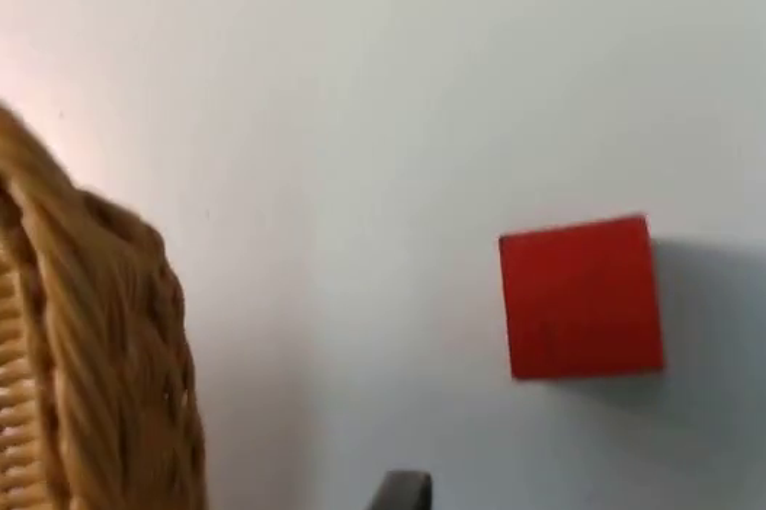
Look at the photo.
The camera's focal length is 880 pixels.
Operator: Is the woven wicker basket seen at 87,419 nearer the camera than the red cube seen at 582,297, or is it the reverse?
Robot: The woven wicker basket is closer.
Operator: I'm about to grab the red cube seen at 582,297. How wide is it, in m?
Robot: I'd estimate 0.049 m.
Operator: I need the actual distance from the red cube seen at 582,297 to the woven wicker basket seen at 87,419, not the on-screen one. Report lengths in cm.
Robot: Looks like 15.2 cm.
